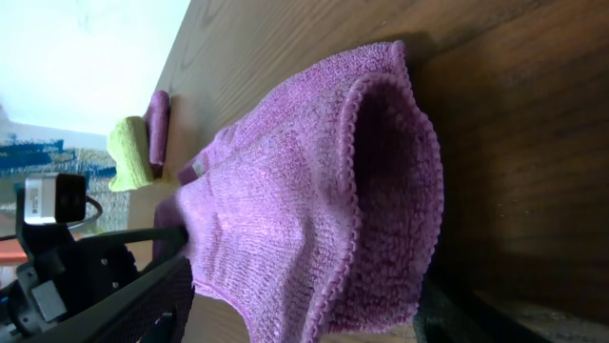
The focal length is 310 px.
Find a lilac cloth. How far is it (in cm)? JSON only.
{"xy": [157, 113], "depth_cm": 49.7}
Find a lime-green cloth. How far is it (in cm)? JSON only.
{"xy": [127, 137], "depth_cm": 48.9}
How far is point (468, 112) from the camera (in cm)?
8.9
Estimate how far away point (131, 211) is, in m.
0.836
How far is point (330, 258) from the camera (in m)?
0.086
